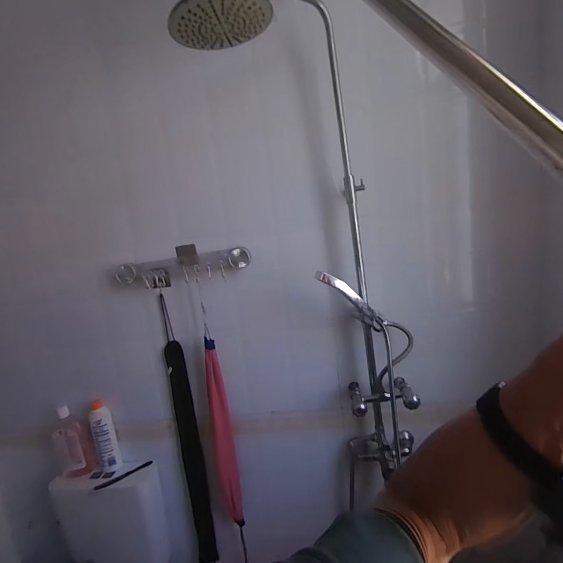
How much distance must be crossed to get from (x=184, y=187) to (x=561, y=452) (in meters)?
1.001

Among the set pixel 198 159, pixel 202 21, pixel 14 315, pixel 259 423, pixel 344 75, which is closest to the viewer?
pixel 202 21

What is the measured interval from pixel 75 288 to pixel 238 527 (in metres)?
1.035

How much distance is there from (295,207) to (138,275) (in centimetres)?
51.8

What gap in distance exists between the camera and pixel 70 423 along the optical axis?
1.089 metres

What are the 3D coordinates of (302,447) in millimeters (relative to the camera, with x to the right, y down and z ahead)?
(71, 553, 1094)

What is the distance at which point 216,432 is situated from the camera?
40.20 inches

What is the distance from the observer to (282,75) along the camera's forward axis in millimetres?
892

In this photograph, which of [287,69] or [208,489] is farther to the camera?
[208,489]

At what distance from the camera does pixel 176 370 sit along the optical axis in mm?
1057

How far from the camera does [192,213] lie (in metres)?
1.006

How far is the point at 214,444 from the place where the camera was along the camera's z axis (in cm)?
105.1

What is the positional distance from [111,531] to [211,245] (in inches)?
40.70

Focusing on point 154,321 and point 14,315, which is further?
point 14,315

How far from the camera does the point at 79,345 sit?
4.222 ft

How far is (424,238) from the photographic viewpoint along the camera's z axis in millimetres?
960

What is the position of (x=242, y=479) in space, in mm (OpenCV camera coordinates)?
(-130, 668, 1106)

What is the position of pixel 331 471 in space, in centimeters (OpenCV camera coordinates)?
(16.5, 62.6, 108.1)

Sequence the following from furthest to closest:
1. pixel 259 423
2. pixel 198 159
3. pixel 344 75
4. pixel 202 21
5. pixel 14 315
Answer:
pixel 14 315 > pixel 259 423 > pixel 198 159 > pixel 344 75 > pixel 202 21

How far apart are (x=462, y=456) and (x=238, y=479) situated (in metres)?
0.991

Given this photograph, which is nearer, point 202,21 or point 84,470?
point 202,21

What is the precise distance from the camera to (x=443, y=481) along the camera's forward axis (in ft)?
0.917

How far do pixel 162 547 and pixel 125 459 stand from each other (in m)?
0.351
